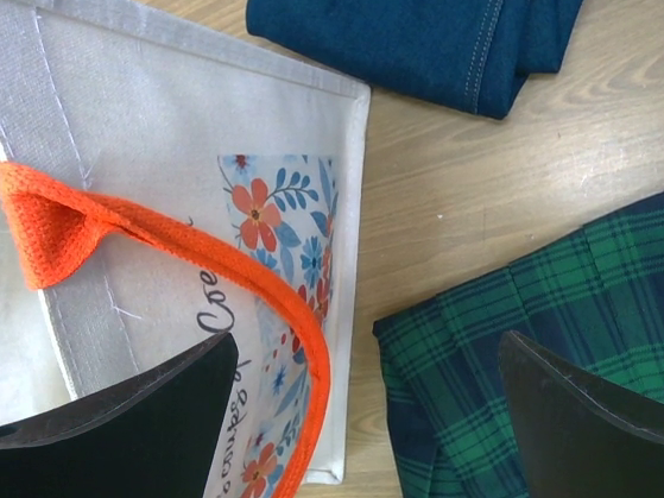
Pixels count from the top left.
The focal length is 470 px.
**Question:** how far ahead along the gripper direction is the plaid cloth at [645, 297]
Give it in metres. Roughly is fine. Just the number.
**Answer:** 0.10

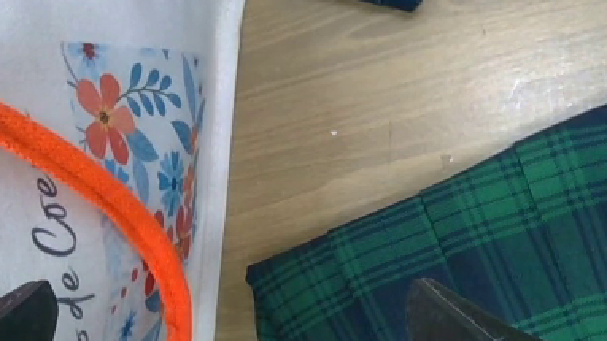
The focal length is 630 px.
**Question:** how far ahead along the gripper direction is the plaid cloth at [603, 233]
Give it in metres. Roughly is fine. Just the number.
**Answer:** 0.11

